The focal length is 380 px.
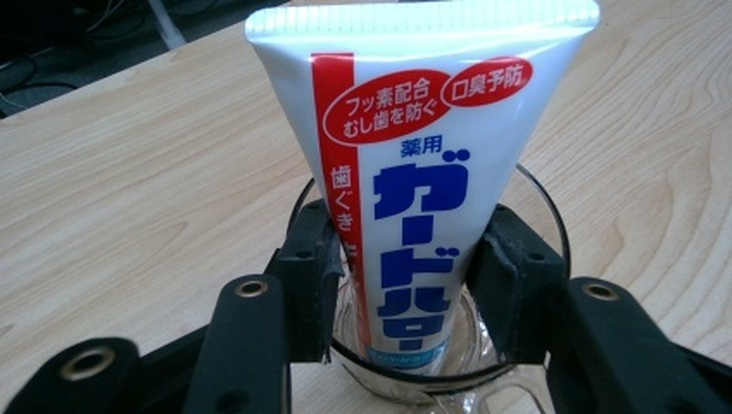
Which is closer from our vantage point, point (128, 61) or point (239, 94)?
point (239, 94)

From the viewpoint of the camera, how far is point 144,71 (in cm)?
30.6

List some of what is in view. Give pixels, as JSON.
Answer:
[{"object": "glass", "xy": [539, 214]}, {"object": "toothpaste tube", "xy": [415, 173]}]

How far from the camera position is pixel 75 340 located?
19.0 cm

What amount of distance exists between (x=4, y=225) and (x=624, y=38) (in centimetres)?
46.8

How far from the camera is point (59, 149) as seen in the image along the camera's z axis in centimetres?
26.2

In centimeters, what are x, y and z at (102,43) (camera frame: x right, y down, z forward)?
(-98.6, -61.3, 139.0)

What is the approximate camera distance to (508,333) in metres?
0.078

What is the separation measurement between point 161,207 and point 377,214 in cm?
20.2

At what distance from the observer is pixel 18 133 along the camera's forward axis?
272mm

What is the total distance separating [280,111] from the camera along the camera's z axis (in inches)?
10.84

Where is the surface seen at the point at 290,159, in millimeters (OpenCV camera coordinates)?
(-50, -32, 250)

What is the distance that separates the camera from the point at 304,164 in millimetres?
247

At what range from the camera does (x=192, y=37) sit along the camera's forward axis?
140.2cm

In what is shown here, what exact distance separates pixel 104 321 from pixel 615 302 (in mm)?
227

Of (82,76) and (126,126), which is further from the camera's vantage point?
(82,76)

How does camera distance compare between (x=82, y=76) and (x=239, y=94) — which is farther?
(x=82, y=76)

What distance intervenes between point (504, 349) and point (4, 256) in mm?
278
